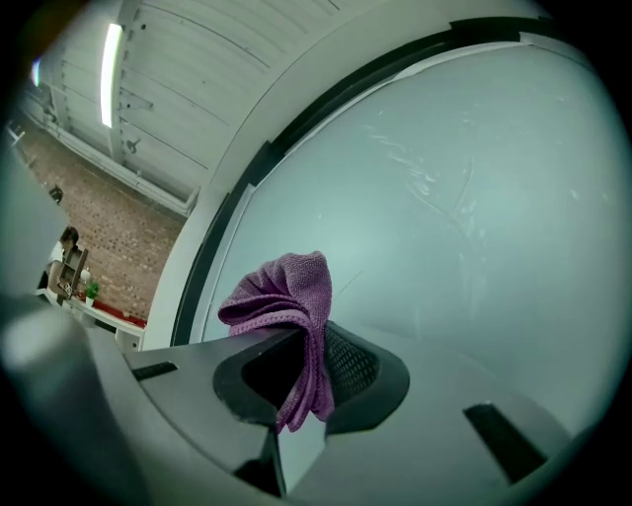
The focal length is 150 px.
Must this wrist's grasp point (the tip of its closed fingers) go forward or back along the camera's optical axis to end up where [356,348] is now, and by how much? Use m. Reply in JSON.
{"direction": "back", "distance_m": 0.038}

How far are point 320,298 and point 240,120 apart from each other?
179.6 cm

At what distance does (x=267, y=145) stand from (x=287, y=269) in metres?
1.334

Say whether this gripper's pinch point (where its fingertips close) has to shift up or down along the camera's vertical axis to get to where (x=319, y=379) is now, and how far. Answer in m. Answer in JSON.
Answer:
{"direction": "down", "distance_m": 0.040}

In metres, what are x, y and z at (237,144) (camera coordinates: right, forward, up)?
(-0.724, 1.124, 0.991)

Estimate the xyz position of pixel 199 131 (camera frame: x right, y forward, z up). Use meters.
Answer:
(-1.334, 1.185, 1.380)

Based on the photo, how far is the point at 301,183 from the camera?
379mm

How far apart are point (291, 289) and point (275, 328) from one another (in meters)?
0.030

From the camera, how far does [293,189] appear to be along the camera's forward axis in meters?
0.400

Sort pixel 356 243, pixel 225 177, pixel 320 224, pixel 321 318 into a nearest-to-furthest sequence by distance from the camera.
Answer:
pixel 321 318
pixel 356 243
pixel 320 224
pixel 225 177

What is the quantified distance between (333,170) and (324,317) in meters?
0.294

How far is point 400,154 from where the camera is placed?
183 millimetres

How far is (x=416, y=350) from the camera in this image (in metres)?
0.093

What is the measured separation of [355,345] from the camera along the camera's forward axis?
0.234 feet

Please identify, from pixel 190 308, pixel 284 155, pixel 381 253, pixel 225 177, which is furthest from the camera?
pixel 225 177

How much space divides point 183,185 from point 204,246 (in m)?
2.300

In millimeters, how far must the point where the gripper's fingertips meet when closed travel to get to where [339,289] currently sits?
73

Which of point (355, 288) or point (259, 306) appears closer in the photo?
point (259, 306)

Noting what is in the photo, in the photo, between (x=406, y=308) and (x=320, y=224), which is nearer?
(x=406, y=308)

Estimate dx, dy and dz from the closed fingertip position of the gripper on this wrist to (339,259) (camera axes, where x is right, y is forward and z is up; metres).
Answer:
(0.038, 0.082, 0.042)

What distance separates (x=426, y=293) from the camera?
0.351 feet

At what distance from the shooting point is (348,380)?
2.67 inches

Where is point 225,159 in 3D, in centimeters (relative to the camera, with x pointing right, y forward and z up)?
(-92.5, 126.3, 94.5)

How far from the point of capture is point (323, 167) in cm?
33.3

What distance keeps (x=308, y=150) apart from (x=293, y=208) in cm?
28.8

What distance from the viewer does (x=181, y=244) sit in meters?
1.204

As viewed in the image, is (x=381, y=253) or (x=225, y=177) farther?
(x=225, y=177)
